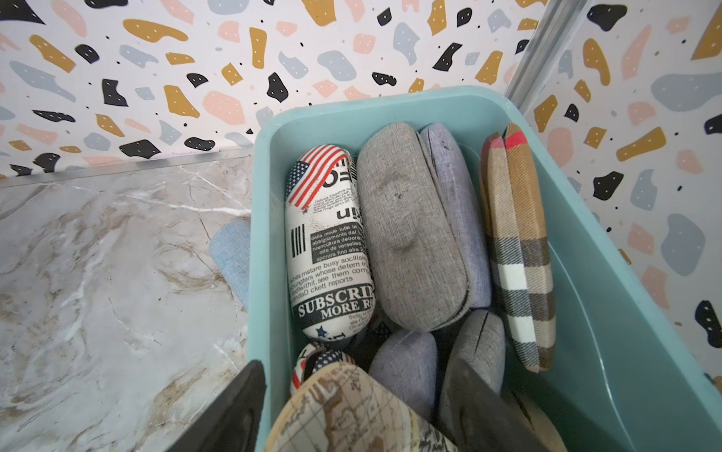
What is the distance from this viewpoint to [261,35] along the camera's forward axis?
34.2 centimetres

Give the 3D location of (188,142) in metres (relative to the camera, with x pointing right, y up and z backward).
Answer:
(-0.303, 0.137, -0.449)

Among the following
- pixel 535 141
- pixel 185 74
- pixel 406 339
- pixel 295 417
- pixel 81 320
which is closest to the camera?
pixel 295 417

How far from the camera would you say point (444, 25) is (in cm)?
36.8

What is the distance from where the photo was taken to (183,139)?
44.4 centimetres

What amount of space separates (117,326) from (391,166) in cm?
37.0

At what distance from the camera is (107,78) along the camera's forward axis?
0.352 metres

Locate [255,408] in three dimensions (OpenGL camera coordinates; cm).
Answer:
(-3.5, -5.6, -8.5)

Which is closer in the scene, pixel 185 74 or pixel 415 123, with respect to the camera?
pixel 415 123

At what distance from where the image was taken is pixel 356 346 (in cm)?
18.4

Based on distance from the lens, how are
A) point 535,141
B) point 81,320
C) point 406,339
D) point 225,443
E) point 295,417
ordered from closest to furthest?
1. point 225,443
2. point 295,417
3. point 406,339
4. point 535,141
5. point 81,320

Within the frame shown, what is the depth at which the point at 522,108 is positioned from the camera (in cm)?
46.8

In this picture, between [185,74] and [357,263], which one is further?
[185,74]

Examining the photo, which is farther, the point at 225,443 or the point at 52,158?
the point at 52,158

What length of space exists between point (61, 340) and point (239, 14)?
424mm

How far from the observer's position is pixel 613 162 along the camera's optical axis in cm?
34.4

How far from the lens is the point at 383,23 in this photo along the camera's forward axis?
0.354m

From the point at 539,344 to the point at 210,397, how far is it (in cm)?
31.2

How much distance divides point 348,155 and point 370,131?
34 mm

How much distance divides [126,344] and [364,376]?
0.342 meters

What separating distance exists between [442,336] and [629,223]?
0.337 meters

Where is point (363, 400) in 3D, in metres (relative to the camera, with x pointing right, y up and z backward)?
(0.001, -0.065, -0.104)

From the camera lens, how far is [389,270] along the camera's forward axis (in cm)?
17.0
